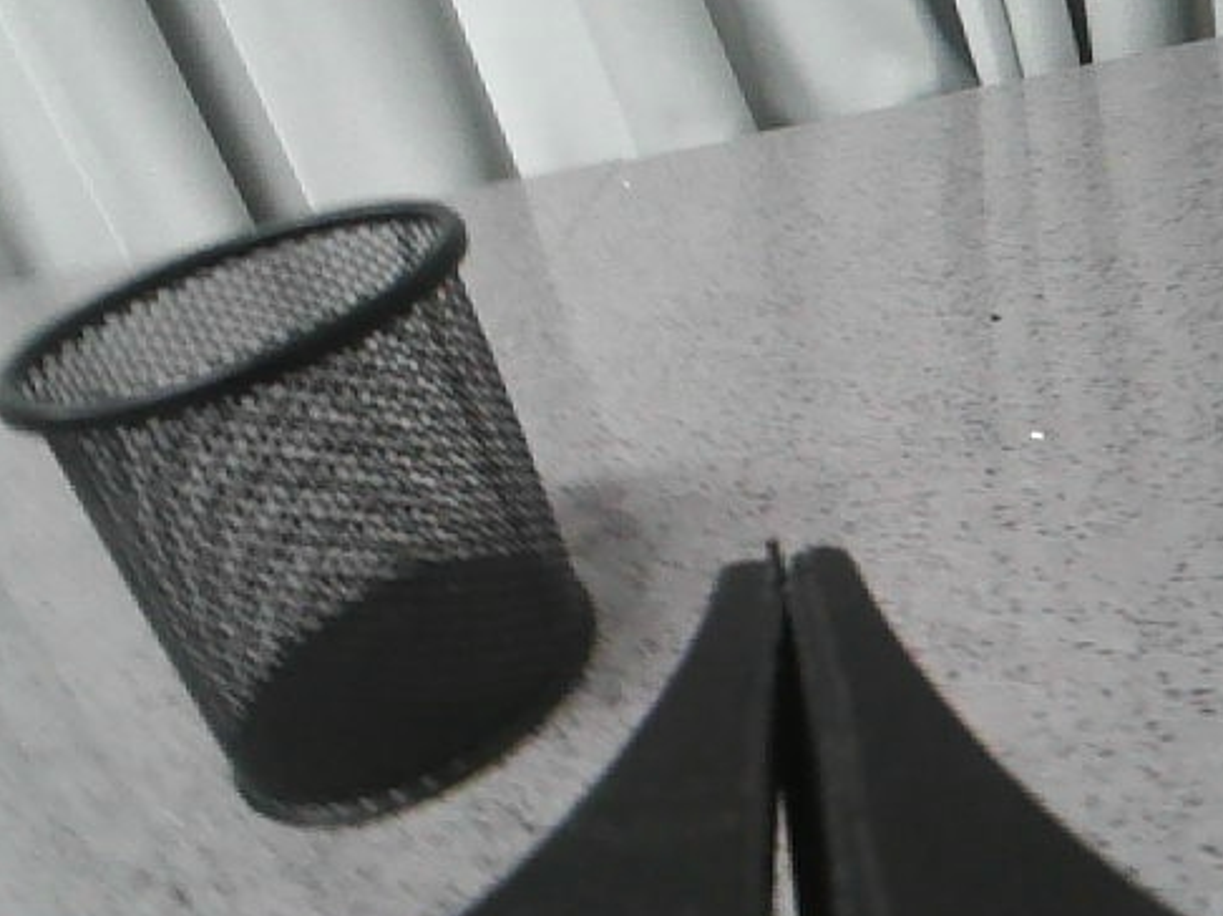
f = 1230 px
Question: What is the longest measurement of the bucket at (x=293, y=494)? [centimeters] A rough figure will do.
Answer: approx. 13 centimetres

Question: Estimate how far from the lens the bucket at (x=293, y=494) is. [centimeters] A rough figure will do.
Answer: approx. 22 centimetres

